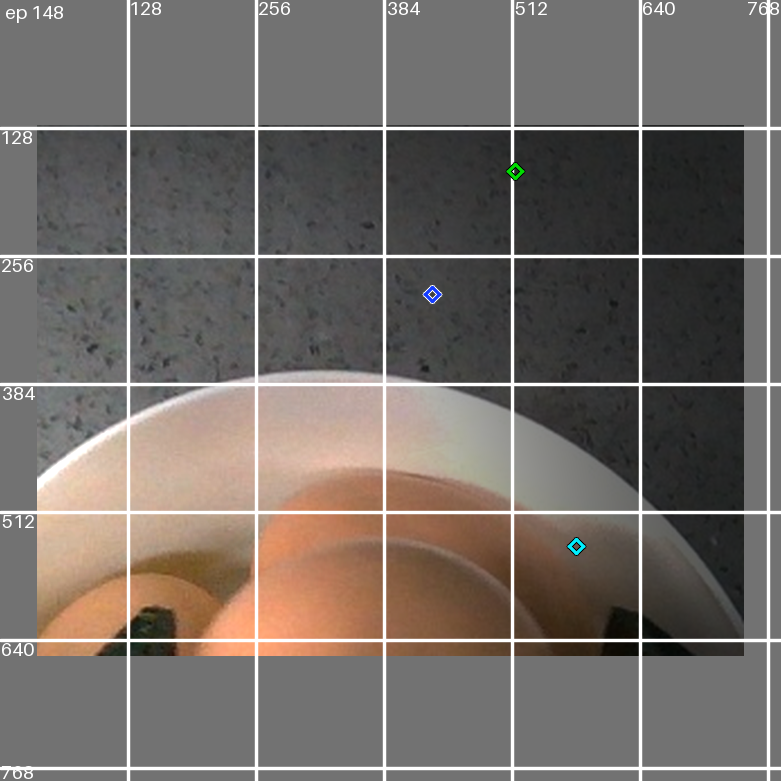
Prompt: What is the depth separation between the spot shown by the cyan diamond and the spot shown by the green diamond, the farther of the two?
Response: That's about 0.100 m.

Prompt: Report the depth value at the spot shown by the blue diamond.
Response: The camera is 0.211 m from the spot shown by the blue diamond.

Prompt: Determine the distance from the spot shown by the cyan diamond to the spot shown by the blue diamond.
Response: 0.089 m

